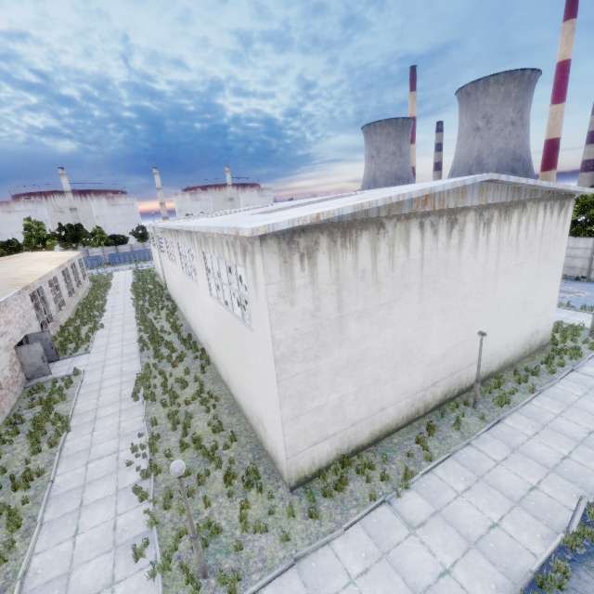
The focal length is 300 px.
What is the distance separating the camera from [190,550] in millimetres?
7883

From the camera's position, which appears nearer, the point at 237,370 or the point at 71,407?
the point at 237,370

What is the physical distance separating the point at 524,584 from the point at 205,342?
1609 cm

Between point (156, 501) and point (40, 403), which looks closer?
point (156, 501)

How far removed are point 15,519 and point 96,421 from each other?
4681 mm

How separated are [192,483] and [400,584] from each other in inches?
261

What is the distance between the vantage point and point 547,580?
663 centimetres

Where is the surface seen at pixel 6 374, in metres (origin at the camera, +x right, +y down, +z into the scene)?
(-15.04, 4.02, 15.40)

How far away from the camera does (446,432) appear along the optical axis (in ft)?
36.4

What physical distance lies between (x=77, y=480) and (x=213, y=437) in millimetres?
4645

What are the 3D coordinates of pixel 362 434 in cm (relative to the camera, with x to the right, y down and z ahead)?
(228, 480, 1034)

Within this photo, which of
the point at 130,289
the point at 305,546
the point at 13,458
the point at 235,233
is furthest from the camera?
the point at 130,289

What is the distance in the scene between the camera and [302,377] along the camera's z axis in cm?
852

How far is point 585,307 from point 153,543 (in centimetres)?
2722

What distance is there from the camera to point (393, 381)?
10578 millimetres

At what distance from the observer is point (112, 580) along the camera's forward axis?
7.38 m

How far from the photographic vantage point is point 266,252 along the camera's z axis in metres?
7.20

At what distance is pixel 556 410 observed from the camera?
11.7 metres

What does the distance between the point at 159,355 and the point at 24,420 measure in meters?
6.84

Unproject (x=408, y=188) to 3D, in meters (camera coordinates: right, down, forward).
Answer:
(3.59, -3.48, 9.55)

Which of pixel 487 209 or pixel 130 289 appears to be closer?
pixel 487 209

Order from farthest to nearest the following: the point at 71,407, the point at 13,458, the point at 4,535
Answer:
the point at 71,407 → the point at 13,458 → the point at 4,535

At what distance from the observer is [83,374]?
58.6 feet
